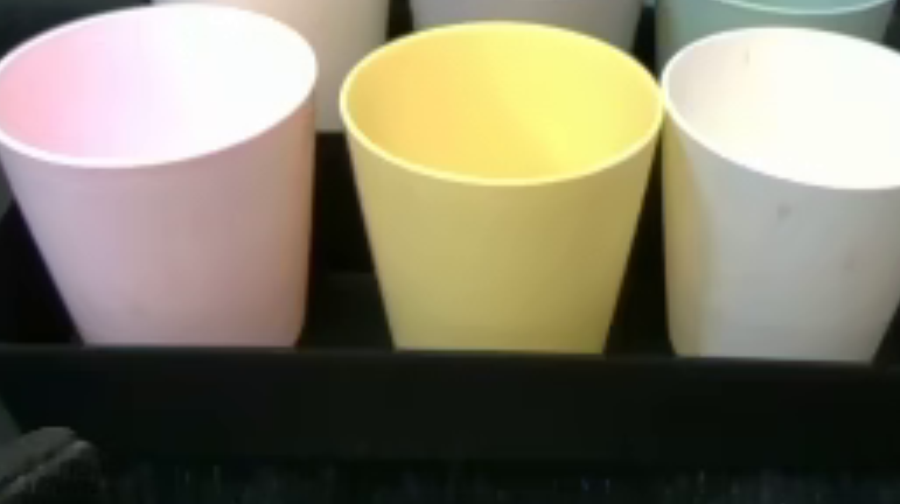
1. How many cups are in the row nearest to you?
Three cups
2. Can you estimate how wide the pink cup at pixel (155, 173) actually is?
2.7 inches
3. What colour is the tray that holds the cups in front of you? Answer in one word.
Black
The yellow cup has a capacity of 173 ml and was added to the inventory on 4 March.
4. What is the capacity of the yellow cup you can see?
The yellow cup has a capacity of 173 ml.
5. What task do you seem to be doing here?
I seem to be handling or sorting cups that are kept in a tray.
